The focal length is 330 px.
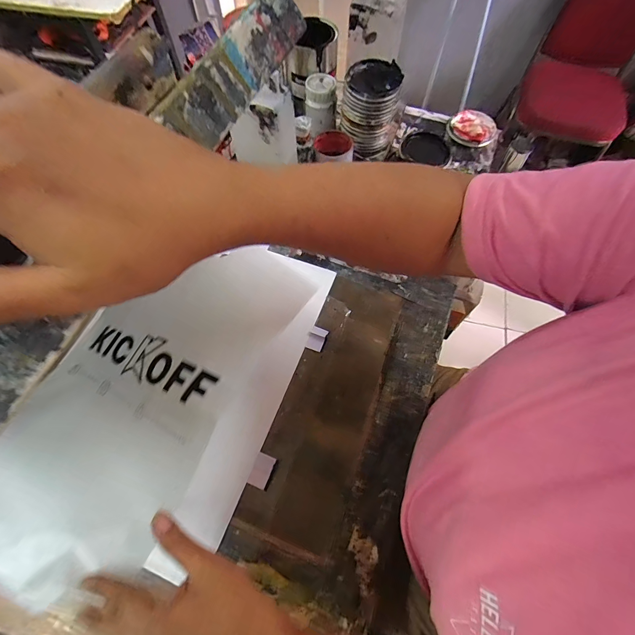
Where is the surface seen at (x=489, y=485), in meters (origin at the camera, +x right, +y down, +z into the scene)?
(0.141, 0.138, 0.273)

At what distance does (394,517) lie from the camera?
17.58 inches

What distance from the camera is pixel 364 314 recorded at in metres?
0.58

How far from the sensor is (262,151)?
0.55 m

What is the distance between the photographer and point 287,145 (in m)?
0.55

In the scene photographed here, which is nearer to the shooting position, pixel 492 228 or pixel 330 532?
pixel 492 228

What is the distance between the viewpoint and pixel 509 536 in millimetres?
234

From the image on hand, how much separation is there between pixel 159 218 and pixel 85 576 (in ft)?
1.15

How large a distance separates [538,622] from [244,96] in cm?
38.0

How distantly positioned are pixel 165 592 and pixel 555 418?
0.35 meters

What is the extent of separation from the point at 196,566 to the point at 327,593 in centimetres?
19.9

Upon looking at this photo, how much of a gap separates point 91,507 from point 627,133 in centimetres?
244.1

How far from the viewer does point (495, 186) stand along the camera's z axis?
0.895 feet

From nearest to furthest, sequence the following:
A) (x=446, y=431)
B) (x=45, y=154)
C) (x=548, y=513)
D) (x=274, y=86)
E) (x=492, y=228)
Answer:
(x=45, y=154), (x=548, y=513), (x=492, y=228), (x=446, y=431), (x=274, y=86)

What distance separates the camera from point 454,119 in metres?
0.75

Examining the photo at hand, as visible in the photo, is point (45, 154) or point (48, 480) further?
point (48, 480)

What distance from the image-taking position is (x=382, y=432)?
1.614 feet

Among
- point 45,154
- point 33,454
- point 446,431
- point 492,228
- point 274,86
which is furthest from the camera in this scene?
point 274,86

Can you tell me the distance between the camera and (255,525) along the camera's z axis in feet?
1.45

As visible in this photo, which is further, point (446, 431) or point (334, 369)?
point (334, 369)

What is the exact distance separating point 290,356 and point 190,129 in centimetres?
37.8

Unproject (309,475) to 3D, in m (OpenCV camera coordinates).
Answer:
(-0.011, 0.225, 0.474)

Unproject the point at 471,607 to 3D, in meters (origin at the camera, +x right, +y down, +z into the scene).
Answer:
(0.108, 0.204, 0.234)
